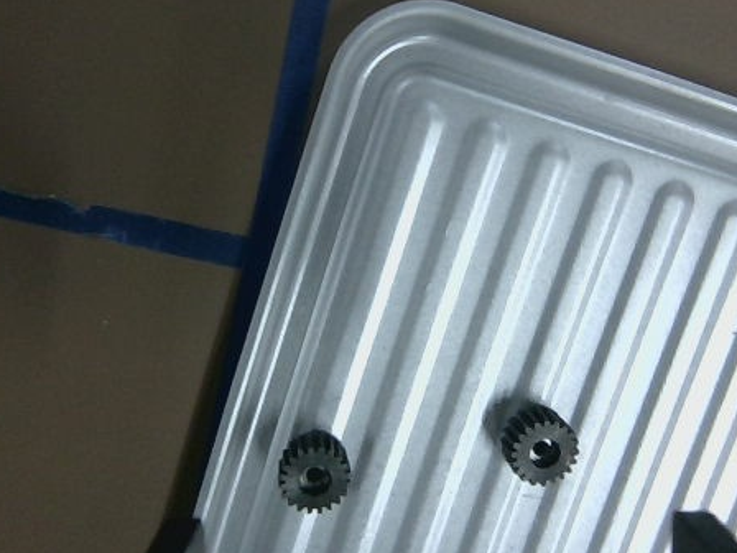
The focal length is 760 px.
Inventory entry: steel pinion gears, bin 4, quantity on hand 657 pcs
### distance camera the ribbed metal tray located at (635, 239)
0.227 m.

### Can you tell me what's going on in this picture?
Two small dark toothed gears sit on a ribbed silver metal tray, which rests on a brown surface marked with blue tape.

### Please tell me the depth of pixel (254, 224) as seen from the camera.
0.226 m.

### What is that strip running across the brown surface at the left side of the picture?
Blue tape

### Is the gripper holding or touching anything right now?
Nothing that can be seen

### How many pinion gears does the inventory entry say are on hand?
657 pcs

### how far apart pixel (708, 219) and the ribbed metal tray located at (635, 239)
0.023 m.

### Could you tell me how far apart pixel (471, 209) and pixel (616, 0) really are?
0.073 m.

